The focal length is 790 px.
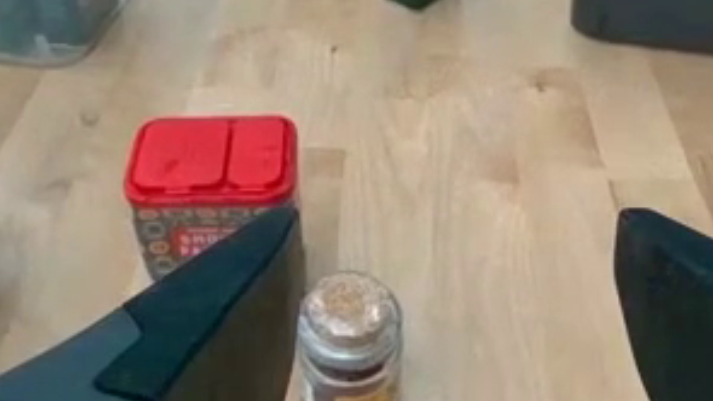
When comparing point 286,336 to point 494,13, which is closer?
point 286,336

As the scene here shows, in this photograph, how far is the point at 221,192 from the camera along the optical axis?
29.8cm

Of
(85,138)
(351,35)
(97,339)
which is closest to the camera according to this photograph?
(97,339)

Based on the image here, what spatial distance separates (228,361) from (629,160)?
384mm

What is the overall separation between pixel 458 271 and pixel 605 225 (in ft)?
0.266

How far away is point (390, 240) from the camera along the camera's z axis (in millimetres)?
385

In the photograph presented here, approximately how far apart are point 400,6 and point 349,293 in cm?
29.3

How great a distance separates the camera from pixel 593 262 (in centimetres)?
37.4

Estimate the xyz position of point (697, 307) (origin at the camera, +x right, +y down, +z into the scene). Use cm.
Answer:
(3.6, 1.1, 8.3)

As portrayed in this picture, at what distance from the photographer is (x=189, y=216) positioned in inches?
11.99

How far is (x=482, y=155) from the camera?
42.5 cm

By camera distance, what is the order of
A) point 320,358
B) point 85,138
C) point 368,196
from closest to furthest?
point 320,358 < point 368,196 < point 85,138

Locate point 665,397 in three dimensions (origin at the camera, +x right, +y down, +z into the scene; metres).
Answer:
(0.036, 0.023, 0.092)

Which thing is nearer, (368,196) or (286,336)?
(286,336)

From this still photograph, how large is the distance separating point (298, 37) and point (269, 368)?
0.432 m

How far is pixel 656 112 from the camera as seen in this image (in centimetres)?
45.0

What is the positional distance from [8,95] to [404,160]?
0.782ft

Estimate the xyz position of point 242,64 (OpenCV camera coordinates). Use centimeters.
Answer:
(-7.0, -8.5, 48.4)

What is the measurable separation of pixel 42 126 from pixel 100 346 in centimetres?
41.0

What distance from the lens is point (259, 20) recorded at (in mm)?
516

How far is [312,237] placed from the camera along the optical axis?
0.387 meters

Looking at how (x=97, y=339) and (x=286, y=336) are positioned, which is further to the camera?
(x=286, y=336)

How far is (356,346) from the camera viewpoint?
28.2cm
